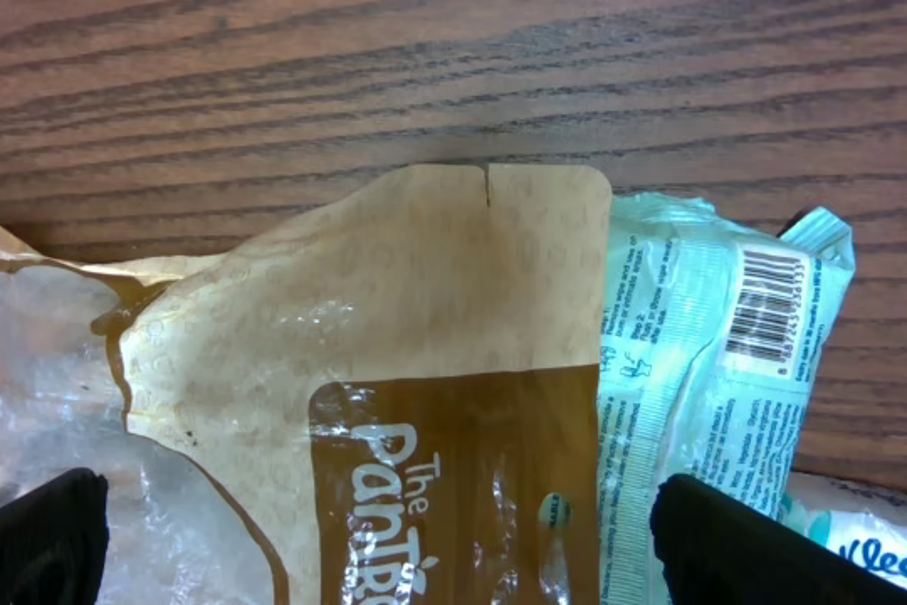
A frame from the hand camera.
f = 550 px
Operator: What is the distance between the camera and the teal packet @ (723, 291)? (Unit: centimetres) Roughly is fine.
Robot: about 12 centimetres
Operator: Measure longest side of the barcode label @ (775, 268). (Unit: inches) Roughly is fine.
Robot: about 1 inch
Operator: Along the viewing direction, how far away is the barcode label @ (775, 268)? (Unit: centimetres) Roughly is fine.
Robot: about 12 centimetres
